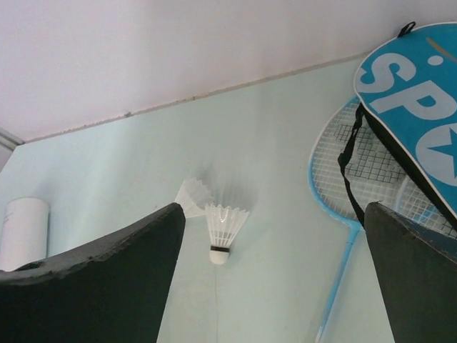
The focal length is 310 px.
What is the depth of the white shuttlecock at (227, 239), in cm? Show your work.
True size ≈ 7.1 cm
Endpoints: (227, 206), (227, 259)
Apparent size = 259 − 206 = 53 px
Depth = focal length × true size / apparent size = 310 × 7.1 / 53 = 41.5 cm
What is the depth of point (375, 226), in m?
0.13
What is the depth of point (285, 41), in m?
0.56
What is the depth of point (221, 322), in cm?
38.4
